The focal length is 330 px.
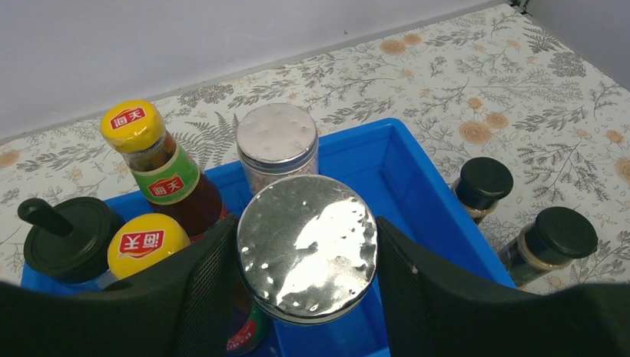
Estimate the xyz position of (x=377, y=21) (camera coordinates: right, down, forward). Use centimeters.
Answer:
(10.8, -27.0, 57.0)

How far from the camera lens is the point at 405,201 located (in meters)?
0.352

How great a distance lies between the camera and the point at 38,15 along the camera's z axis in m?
0.375

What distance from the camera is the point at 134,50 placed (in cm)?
44.6

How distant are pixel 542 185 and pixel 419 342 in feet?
1.283

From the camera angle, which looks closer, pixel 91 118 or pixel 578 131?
pixel 578 131

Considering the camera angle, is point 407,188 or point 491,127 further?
point 491,127

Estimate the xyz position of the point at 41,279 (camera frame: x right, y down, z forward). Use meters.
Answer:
(-0.211, 0.078, 0.251)

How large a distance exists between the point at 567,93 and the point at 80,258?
1.976 feet

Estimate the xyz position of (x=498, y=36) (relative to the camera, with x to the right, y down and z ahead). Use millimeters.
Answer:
(304, -235, 545)

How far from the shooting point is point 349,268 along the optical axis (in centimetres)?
12.4

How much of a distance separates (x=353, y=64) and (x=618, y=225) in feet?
1.272

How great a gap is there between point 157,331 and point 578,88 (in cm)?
60.0

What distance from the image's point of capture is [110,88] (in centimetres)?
47.3

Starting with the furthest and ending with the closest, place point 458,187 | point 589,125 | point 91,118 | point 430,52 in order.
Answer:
point 430,52 → point 91,118 → point 589,125 → point 458,187

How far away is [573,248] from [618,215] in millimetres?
198

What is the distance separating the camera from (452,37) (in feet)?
1.795

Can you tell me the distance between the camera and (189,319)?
2.92 inches

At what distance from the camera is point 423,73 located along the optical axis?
499 millimetres

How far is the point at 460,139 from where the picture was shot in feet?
1.394

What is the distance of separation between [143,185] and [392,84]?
38.2 cm

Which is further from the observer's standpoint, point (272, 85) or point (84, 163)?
point (272, 85)

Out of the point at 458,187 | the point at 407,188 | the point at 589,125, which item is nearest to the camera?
the point at 458,187
